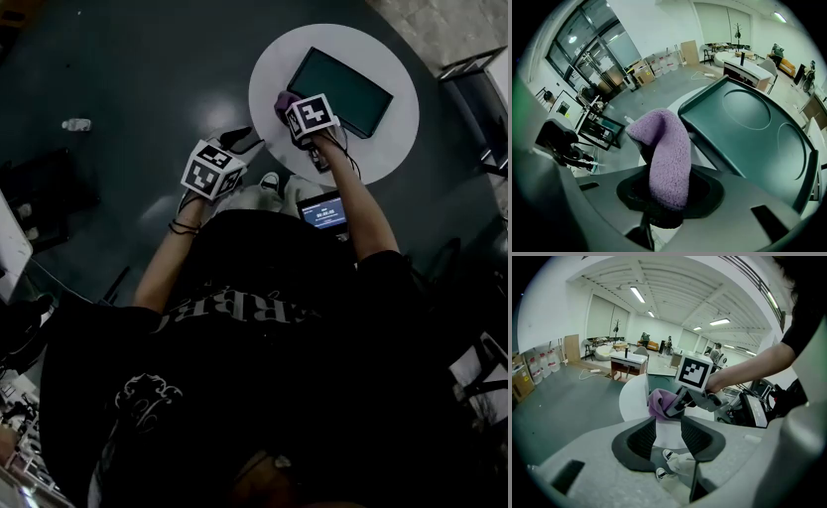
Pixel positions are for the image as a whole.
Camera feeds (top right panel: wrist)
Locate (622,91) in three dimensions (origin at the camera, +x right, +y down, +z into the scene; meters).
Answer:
(-2.256, -1.718, 2.941)

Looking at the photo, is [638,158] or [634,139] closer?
[634,139]

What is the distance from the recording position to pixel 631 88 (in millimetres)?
2203

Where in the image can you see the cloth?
(666, 157)

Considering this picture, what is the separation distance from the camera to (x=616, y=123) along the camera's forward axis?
1.226 m

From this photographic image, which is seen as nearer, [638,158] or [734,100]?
[734,100]

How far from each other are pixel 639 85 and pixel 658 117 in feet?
9.732

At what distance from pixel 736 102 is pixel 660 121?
121mm

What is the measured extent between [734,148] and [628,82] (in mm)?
2849

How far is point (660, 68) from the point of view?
202.1 cm

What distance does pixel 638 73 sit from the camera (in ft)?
6.099

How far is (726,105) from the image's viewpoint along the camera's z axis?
3.80 inches

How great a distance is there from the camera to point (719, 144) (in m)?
0.078

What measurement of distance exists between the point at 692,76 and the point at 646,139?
6.547 ft

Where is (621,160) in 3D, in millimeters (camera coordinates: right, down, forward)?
(-832, 553, 1045)

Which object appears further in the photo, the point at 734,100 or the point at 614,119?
the point at 614,119

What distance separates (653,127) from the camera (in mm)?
82

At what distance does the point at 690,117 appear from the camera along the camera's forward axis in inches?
4.27

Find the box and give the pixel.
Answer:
(754, 132)
